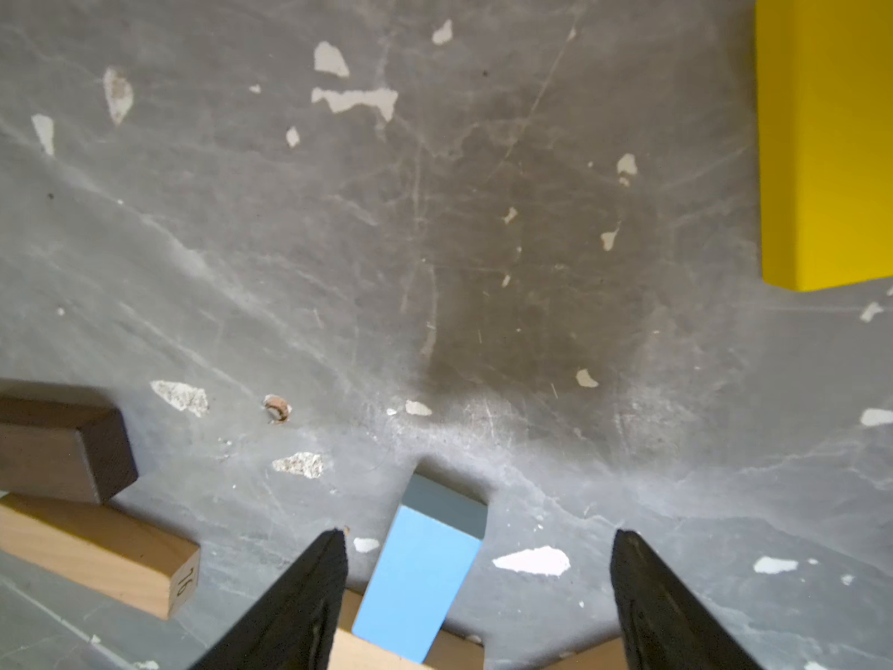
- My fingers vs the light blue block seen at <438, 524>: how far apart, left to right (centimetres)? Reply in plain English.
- Roughly 1.1 cm left.
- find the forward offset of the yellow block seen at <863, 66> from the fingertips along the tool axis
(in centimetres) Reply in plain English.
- Estimated 2.8 cm.
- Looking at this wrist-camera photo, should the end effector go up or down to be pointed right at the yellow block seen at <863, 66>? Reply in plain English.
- Up in the wrist-cam view.
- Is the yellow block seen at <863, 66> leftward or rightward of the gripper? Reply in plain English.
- Pretty sure it's right.
